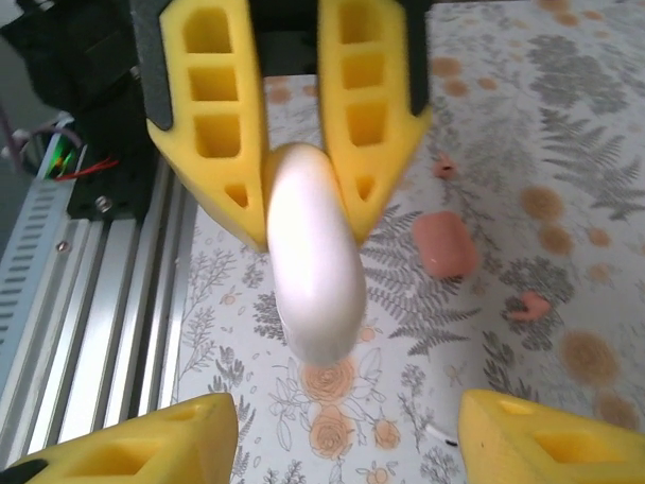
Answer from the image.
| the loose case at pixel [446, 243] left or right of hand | right |
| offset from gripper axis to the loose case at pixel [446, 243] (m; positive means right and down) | [0.09, 0.06] |
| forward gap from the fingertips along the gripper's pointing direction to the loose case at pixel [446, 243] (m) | 0.24 |
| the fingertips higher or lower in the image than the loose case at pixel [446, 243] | lower |
